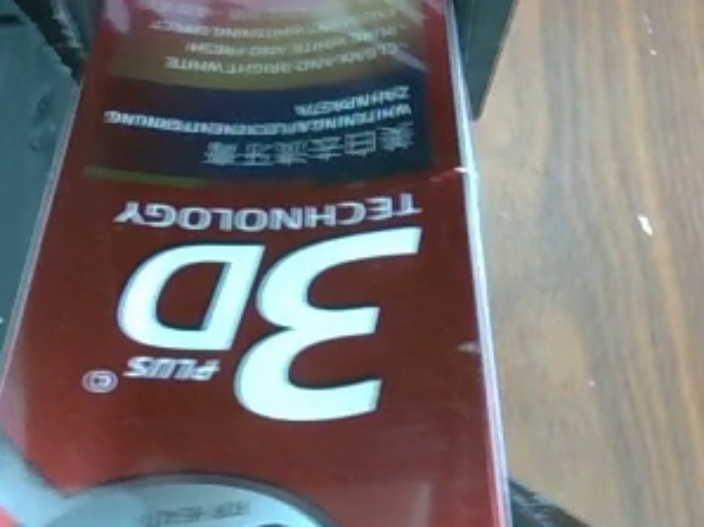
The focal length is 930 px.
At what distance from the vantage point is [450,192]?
0.405ft

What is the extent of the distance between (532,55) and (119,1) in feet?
0.91

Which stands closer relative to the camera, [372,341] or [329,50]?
[372,341]

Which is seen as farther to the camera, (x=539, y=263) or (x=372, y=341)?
(x=539, y=263)

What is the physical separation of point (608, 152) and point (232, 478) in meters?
0.32

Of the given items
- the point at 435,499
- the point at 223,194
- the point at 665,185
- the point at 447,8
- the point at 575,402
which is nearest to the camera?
the point at 435,499

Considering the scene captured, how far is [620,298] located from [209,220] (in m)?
0.28

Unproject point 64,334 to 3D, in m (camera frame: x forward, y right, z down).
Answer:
(0.109, -0.035, 0.008)

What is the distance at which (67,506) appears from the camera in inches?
3.69

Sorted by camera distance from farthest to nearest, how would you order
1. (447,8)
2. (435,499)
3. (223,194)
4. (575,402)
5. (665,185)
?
(665,185), (575,402), (447,8), (223,194), (435,499)

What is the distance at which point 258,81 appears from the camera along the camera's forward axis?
140 mm

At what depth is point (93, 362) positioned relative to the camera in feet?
0.35

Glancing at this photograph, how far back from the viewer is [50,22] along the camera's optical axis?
0.458ft

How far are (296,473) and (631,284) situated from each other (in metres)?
0.30

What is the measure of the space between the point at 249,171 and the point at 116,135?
2.1cm

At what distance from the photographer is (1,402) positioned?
0.10 metres

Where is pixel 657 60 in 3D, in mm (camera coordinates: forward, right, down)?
(401, 123, -81)

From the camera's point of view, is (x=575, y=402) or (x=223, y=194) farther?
(x=575, y=402)

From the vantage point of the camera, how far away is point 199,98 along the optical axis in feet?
0.45

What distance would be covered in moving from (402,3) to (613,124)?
0.26 metres

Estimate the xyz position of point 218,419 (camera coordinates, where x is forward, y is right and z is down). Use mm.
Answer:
(102, -15, 17)

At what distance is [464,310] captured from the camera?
0.365 feet

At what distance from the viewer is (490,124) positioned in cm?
39.3
